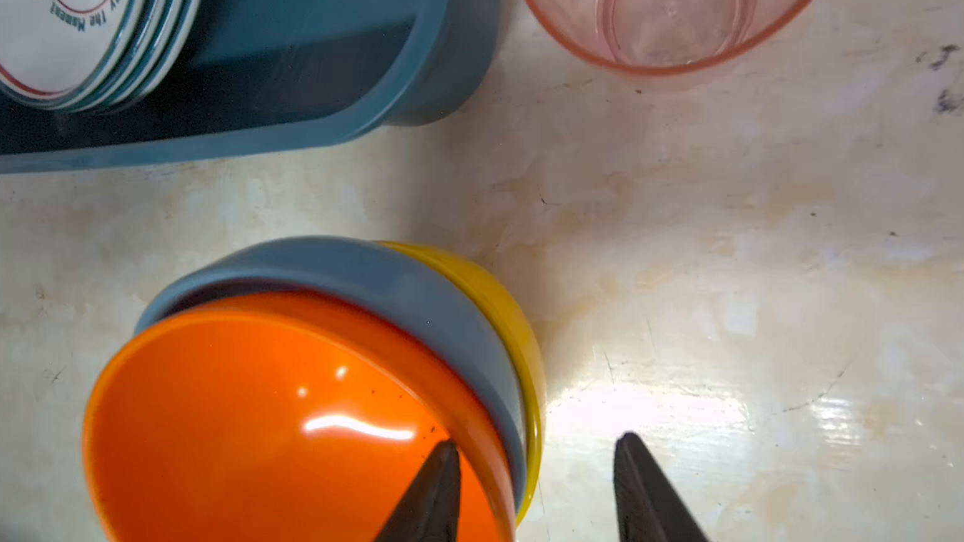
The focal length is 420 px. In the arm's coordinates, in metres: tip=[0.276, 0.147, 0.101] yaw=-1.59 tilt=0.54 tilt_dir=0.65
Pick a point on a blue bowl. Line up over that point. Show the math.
Blue bowl: pixel (292, 267)
Going straight down, the gripper lands at: (605, 333)
Gap right in the image ≈ -0.057 m
Gap up in the image ≈ 0.039 m
Image right, in the arm's axes = (cos(yaw), sin(yaw)) = (cos(-1.59), sin(-1.59)) = (-0.019, -1.000)
Image up, in the arm's axes = (-sin(yaw), cos(yaw)) = (1.000, -0.019)
Move = gap right × image right + gap up × image up = -0.057 × (-0.019, -1.000) + 0.039 × (1.000, -0.019) = (0.040, 0.056) m
New position = tip + move = (0.276, 0.147) + (0.040, 0.056) = (0.316, 0.203) m
Distance to move = √(0.040² + 0.056²) = 0.069 m
Already lined up (within 0.02 m)? 0.069 ≥ 0.02, so no
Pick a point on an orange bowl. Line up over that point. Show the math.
Orange bowl: pixel (271, 413)
Going straight down, the gripper lands at: (605, 333)
Gap right in the image ≈ -0.101 m
Gap up in the image ≈ -0.015 m
Image right, in the arm's axes = (cos(yaw), sin(yaw)) = (cos(-1.59), sin(-1.59)) = (-0.019, -1.000)
Image up, in the arm's axes = (-sin(yaw), cos(yaw)) = (1.000, -0.019)
Move = gap right × image right + gap up × image up = -0.101 × (-0.019, -1.000) + (-0.015) × (1.000, -0.019) = (-0.013, 0.101) m
New position = tip + move = (0.276, 0.147) + (-0.013, 0.101) = (0.263, 0.248) m
Distance to move = √((-0.013)² + 0.101²) = 0.102 m
Already lined up (within 0.02 m)? 0.102 ≥ 0.02, so no
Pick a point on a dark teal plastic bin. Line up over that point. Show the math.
Dark teal plastic bin: pixel (346, 28)
Going straight down, the gripper lands at: (605, 333)
Gap right in the image ≈ -0.123 m
Gap up in the image ≈ 0.131 m
Image right, in the arm's axes = (cos(yaw), sin(yaw)) = (cos(-1.59), sin(-1.59)) = (-0.019, -1.000)
Image up, in the arm's axes = (-sin(yaw), cos(yaw)) = (1.000, -0.019)
Move = gap right × image right + gap up × image up = -0.123 × (-0.019, -1.000) + 0.131 × (1.000, -0.019) = (0.133, 0.121) m
New position = tip + move = (0.276, 0.147) + (0.133, 0.121) = (0.409, 0.268) m
Distance to move = √(0.133² + 0.121²) = 0.180 m
Already lined up (within 0.02 m)? 0.180 ≥ 0.02, so no
